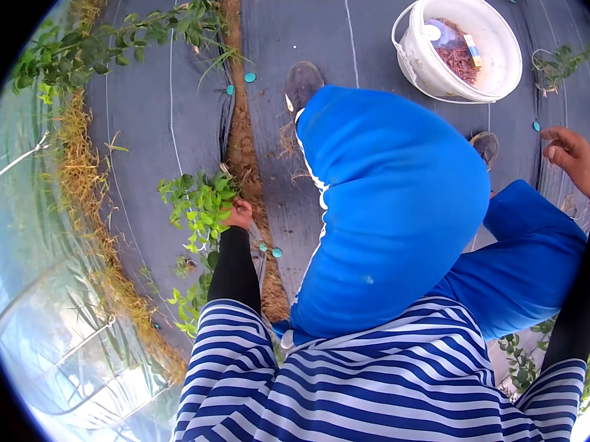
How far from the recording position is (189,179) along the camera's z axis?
49.1cm

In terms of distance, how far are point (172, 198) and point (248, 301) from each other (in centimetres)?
29.7

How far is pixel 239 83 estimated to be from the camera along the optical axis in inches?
20.99

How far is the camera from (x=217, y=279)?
40.1 cm

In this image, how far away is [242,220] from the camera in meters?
0.532

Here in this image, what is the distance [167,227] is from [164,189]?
0.344m

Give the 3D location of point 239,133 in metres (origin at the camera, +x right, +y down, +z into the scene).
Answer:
(-0.160, -0.247, 0.595)

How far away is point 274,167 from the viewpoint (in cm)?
60.8

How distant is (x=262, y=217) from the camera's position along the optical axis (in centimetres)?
69.6

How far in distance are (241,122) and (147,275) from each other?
0.806m

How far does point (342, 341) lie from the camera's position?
0.256 m

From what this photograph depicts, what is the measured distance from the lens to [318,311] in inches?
10.50

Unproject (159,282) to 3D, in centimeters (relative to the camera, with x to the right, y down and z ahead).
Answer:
(-60.9, 26.6, 85.4)

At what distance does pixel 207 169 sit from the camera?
0.635 metres

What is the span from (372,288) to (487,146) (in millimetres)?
558

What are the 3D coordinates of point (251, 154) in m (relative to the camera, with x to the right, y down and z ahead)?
(-0.126, -0.189, 0.619)
